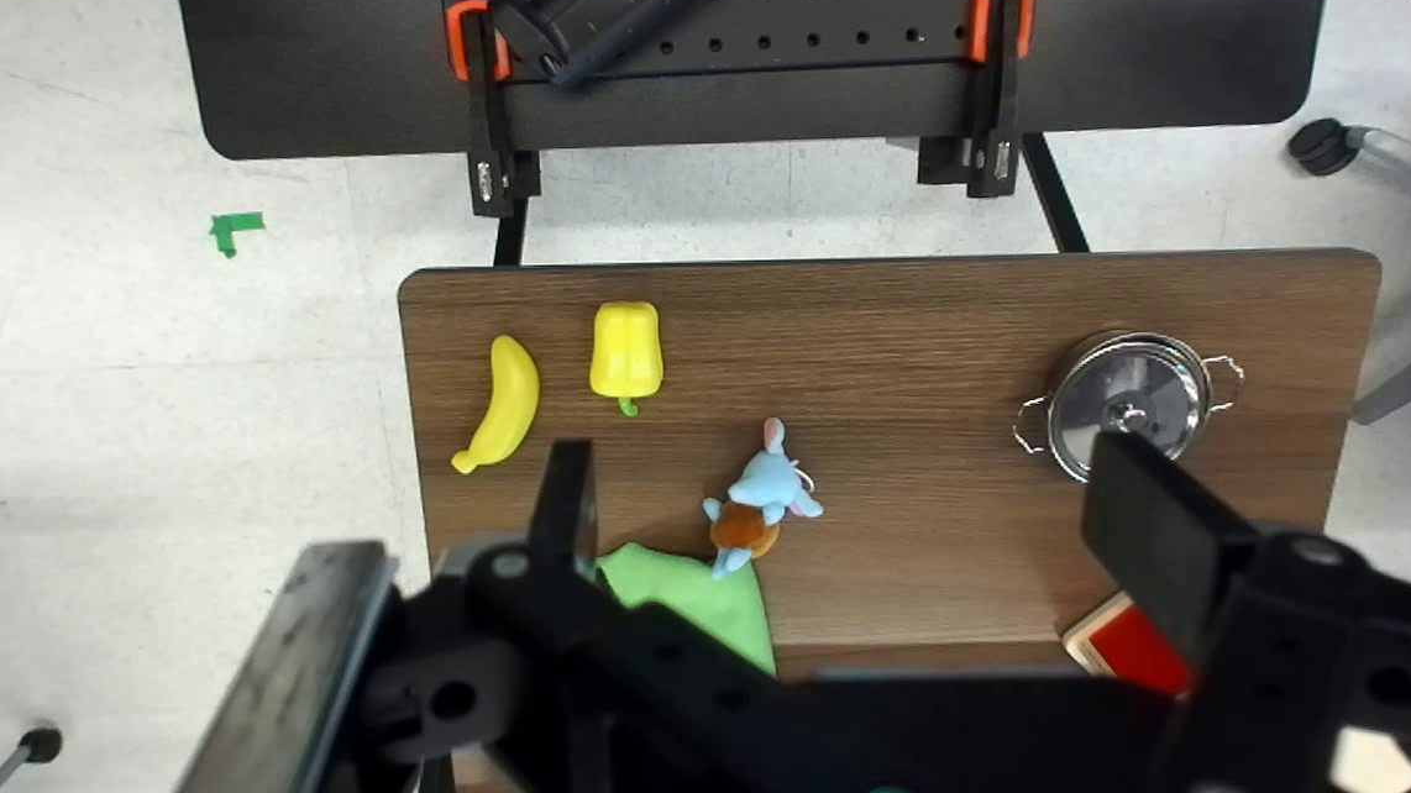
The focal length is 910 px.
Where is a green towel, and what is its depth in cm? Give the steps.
Position in the image: (650, 576)
Edge pixels: (614, 550), (767, 624)
Size in pixels = √((767 - 614)² + (624 - 550)²) = 170 px
Actual size ≈ 12.2 cm
Distance = focal length · actual size / size in pixels = 910 · 12.2 / 170 = 65.3 cm
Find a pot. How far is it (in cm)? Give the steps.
Position in the image: (1128, 378)
Edge pixels: (1059, 463), (1186, 344)
Size in pixels = √((1186 - 1059)² + (463 - 344)²) = 174 px
Actual size ≈ 10.4 cm
Distance = focal length · actual size / size in pixels = 910 · 10.4 / 174 = 54.4 cm
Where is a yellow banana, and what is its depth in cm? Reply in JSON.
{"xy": [513, 397], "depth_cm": 57.0}
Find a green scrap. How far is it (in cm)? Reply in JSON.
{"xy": [232, 221], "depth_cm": 125.5}
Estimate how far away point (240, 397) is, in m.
1.350
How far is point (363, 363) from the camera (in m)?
1.323
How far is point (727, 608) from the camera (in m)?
0.626
